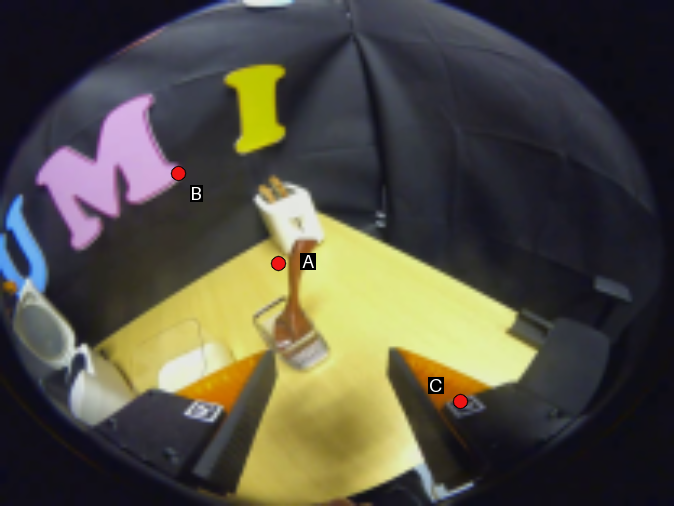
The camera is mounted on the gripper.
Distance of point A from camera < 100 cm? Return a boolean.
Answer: true
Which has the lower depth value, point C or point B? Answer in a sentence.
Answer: Between point C and point B, the lens is nearest to point C.
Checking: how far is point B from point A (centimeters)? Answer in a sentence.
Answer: A straight line from point B to point A would be 37.6 cm long.
